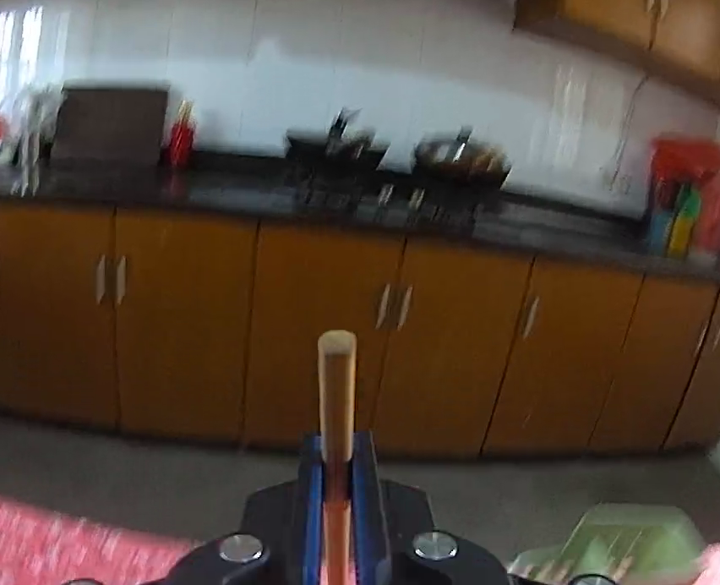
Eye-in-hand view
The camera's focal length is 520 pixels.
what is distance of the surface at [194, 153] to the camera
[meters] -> 1.736 m
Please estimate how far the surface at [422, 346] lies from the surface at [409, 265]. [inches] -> 9.6 in
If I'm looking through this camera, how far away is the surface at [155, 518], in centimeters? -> 118.7 cm
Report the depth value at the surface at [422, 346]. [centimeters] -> 145.9 cm
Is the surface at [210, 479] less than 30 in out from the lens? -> nope
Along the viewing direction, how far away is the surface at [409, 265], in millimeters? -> 1377 mm
